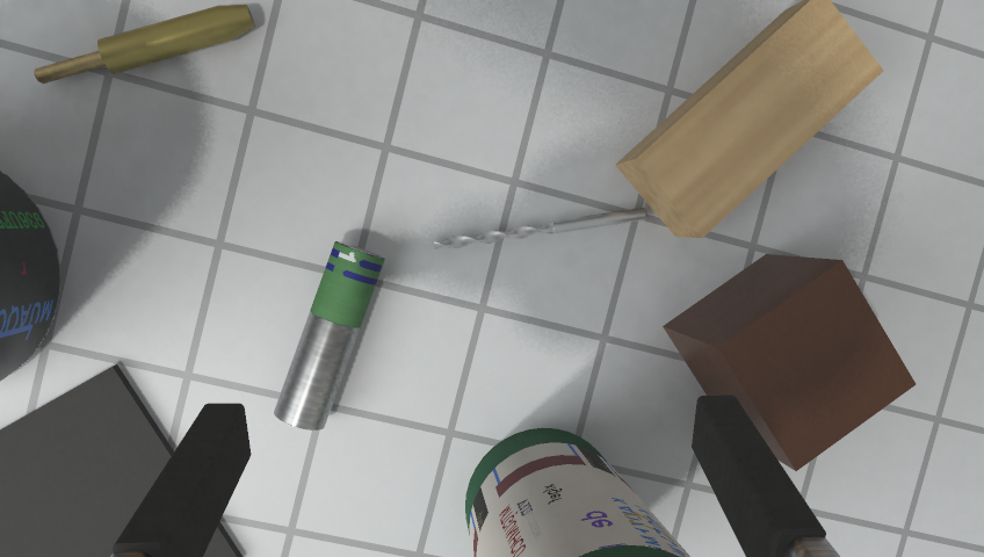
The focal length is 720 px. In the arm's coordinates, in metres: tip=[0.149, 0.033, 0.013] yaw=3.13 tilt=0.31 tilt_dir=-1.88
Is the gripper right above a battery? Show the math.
Battery: at (328, 337)
Spot straight below the gripper: (445, 347)
Error right in the picture ≈ -0.031 m
Error up in the picture ≈ 0.006 m
Picture right, in the arm's axes = (cos(yaw), sin(yaw)) = (cos(3.13), sin(3.13)) = (-1.000, 0.012)
Picture up, in the arm's axes = (-sin(yaw), cos(yaw)) = (-0.012, -1.000)
Move = error right × picture right + error up × picture up = -0.031 × (-1.000, 0.012) + 0.006 × (-0.012, -1.000) = (0.031, -0.006) m
New position = tip + move = (0.149, 0.033) + (0.031, -0.006) = (0.180, 0.027) m
Distance to move = √(0.031² + (-0.006)²) = 0.032 m
Lined up (within 0.02 m)? 0.032 ≥ 0.02, so no
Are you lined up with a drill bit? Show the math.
Drill bit: at (548, 228)
Spot straight below the gripper: (445, 347)
Error right in the picture ≈ 0.031 m
Error up in the picture ≈ 0.033 m
Picture right, in the arm's axes = (cos(yaw), sin(yaw)) = (cos(3.13), sin(3.13)) = (-1.000, 0.012)
Picture up, in the arm's axes = (-sin(yaw), cos(yaw)) = (-0.012, -1.000)
Move = error right × picture right + error up × picture up = 0.031 × (-1.000, 0.012) + 0.033 × (-0.012, -1.000) = (-0.031, -0.033) m
New position = tip + move = (0.149, 0.033) + (-0.031, -0.033) = (0.118, 0.000) m
Distance to move = √((-0.031)² + (-0.033)²) = 0.045 m
Lined up (within 0.02 m)? 0.045 ≥ 0.02, so no
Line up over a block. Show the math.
Block: at (750, 117)
Spot straight below the gripper: (445, 347)
Error right in the picture ≈ 0.082 m
Error up in the picture ≈ 0.062 m
Picture right, in the arm's axes = (cos(yaw), sin(yaw)) = (cos(3.13), sin(3.13)) = (-1.000, 0.012)
Picture up, in the arm's axes = (-sin(yaw), cos(yaw)) = (-0.012, -1.000)
Move = error right × picture right + error up × picture up = 0.082 × (-1.000, 0.012) + 0.062 × (-0.012, -1.000) = (-0.083, -0.061) m
New position = tip + move = (0.149, 0.033) + (-0.083, -0.061) = (0.066, -0.028) m
Distance to move = √((-0.083)² + (-0.061)²) = 0.103 m
Already lined up (within 0.02 m)? 0.103 ≥ 0.02, so no
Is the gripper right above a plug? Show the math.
Plug: at (157, 42)
Spot straight below the gripper: (445, 347)
Error right in the picture ≈ -0.072 m
Error up in the picture ≈ 0.082 m
Picture right, in the arm's axes = (cos(yaw), sin(yaw)) = (cos(3.13), sin(3.13)) = (-1.000, 0.012)
Picture up, in the arm's axes = (-sin(yaw), cos(yaw)) = (-0.012, -1.000)
Move = error right × picture right + error up × picture up = -0.072 × (-1.000, 0.012) + 0.082 × (-0.012, -1.000) = (0.071, -0.083) m
New position = tip + move = (0.149, 0.033) + (0.071, -0.083) = (0.220, -0.050) m
Distance to move = √(0.071² + (-0.083)²) = 0.109 m
Lined up (within 0.02 m)? 0.109 ≥ 0.02, so no
